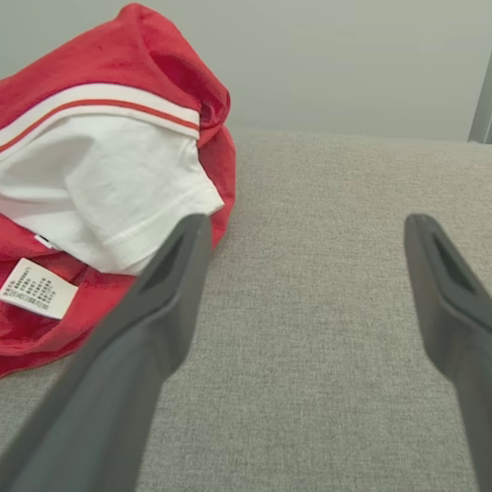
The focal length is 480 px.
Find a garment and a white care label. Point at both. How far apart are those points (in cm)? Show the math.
Garment: pixel (79, 152), depth ≈ 23.5 cm
White care label: pixel (36, 288), depth ≈ 23.2 cm
Gap in the image plane ≈ 6.9 cm
Depth gap = 23.5 - 23.2 = 0.3 cm
Distance = √(gap in the image plane² + depth gap²) = √(6.9² + 0.3²) = 6.9 cm
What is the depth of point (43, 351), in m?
0.23
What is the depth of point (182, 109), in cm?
26.9
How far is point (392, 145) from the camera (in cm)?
49.4
